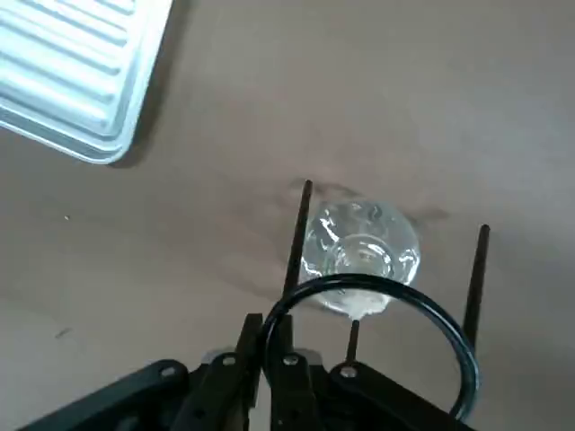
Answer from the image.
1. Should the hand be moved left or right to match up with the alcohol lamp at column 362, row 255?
right
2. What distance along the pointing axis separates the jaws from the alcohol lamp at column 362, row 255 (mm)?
52 millimetres
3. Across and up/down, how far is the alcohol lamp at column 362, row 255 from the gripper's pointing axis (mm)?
50 millimetres right, 24 millimetres up
